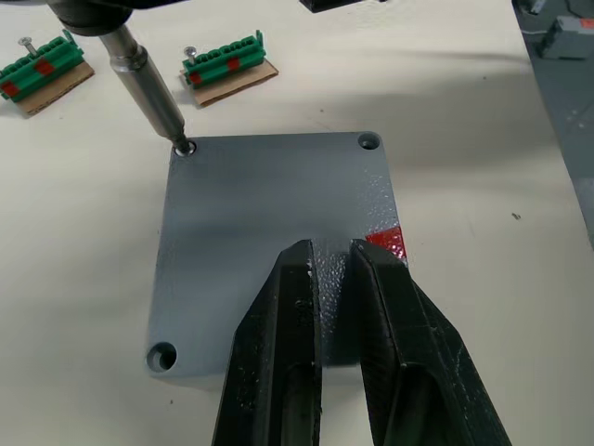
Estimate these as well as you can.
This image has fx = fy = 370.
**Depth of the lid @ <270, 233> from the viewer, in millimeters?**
It's 106 mm away.

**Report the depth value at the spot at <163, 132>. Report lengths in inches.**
4.1 in, roughly.

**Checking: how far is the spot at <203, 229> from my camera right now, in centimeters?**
Close to 10.7 cm.

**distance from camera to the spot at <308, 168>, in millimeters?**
116 mm, roughly.

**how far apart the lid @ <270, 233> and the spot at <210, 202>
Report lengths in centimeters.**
Best guess: 2.1 cm.

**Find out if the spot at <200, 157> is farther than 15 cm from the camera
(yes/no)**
no

